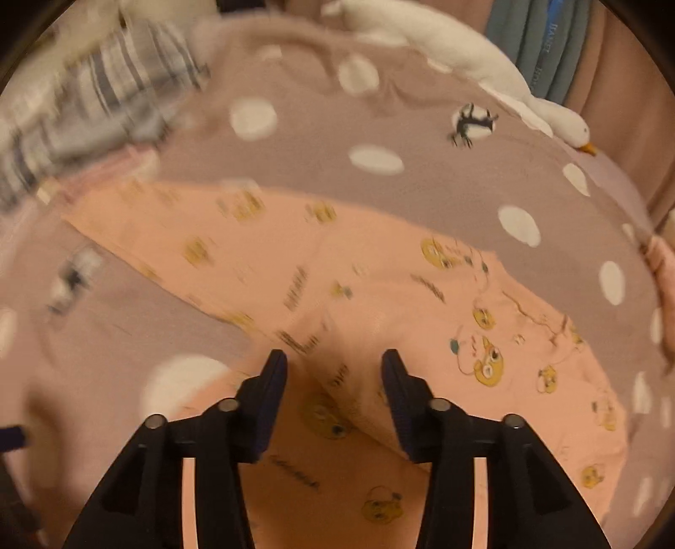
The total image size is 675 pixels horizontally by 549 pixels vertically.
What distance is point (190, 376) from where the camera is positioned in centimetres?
15.2

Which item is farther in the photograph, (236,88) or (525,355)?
(236,88)

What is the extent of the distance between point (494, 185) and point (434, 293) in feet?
0.768

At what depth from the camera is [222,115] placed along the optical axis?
32.0 cm

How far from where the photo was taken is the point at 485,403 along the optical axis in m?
0.153

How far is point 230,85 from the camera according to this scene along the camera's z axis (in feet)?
1.123

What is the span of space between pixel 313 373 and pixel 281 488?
0.254ft

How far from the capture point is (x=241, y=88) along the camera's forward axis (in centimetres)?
32.9

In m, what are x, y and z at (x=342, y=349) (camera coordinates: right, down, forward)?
(0.004, 0.039, 0.166)

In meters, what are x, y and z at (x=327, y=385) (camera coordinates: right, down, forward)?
(-0.006, 0.060, 0.156)

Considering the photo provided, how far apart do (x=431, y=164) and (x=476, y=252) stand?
0.528 ft

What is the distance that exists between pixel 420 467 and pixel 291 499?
0.080 meters

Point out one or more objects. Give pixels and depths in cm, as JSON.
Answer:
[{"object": "folded sleeve", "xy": [359, 380], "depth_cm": 15.7}]

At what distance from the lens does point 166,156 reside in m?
0.297

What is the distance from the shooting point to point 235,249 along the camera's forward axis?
212mm

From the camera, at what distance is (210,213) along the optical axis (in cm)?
23.7

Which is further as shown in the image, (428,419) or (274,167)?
(274,167)

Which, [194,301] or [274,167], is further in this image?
[274,167]
